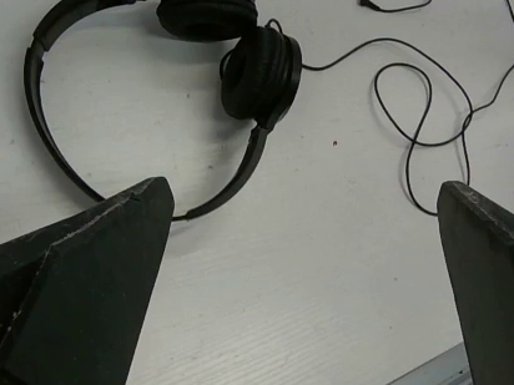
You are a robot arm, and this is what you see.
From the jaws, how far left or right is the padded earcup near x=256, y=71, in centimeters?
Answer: From here, 3.7 centimeters to the left.
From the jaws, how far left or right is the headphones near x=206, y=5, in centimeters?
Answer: From here, 7.1 centimeters to the left.
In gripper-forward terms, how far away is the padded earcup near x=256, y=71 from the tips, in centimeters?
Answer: About 15.3 centimeters along the axis.
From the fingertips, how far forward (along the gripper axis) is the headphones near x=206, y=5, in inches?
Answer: The headphones near x=206, y=5 is 7.4 inches ahead.
